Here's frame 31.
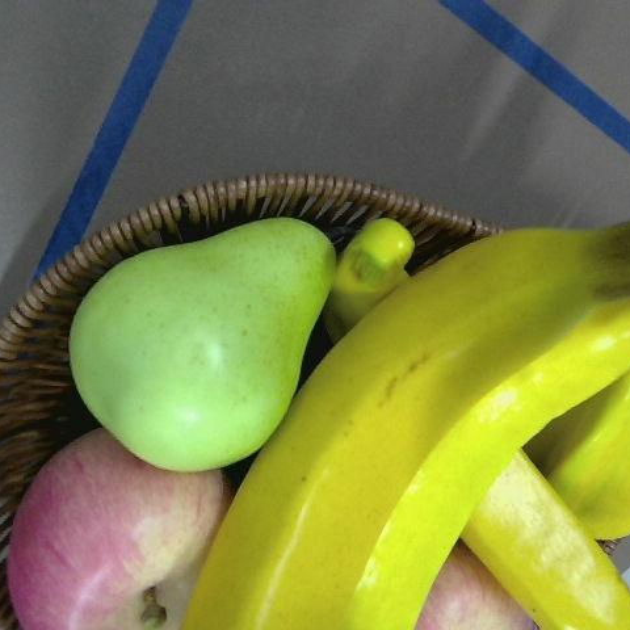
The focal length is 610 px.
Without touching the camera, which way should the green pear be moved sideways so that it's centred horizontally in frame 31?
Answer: right
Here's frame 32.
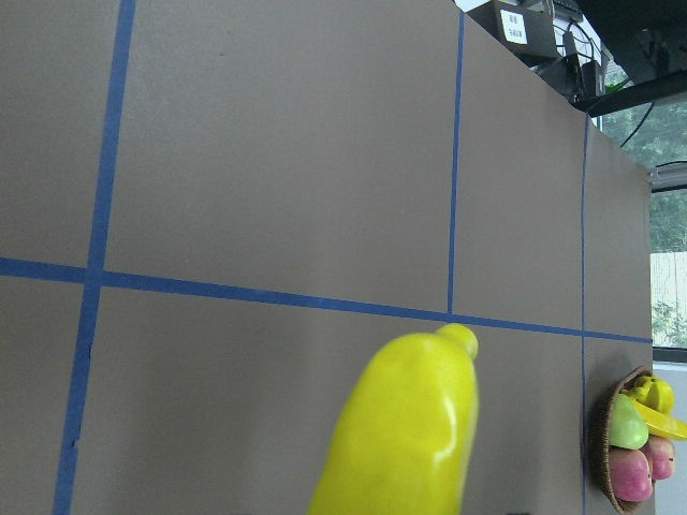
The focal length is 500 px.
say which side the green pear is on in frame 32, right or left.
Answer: right
